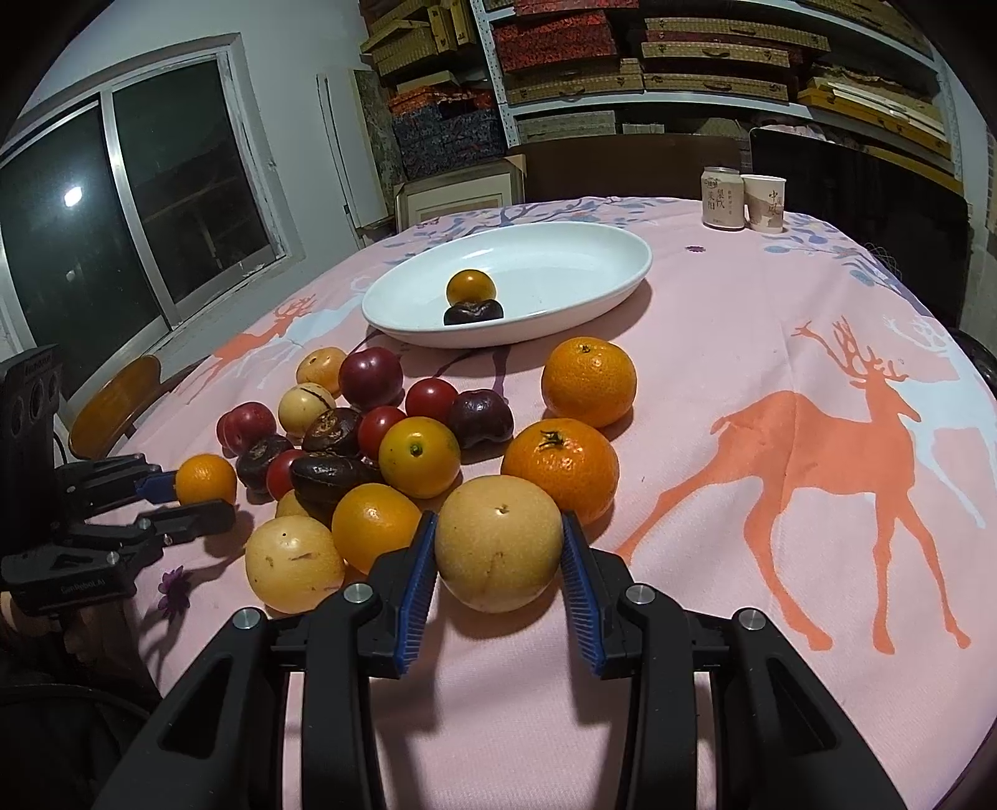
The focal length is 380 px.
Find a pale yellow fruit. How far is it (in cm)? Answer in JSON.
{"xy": [500, 535], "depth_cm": 9.6}
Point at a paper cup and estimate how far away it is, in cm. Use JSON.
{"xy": [763, 192], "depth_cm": 36.4}
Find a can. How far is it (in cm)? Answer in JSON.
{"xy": [721, 184], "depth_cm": 38.2}
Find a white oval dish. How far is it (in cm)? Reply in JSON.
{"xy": [559, 276], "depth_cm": 33.7}
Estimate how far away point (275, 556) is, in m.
0.119
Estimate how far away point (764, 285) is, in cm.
27.2
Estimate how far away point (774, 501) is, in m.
0.128
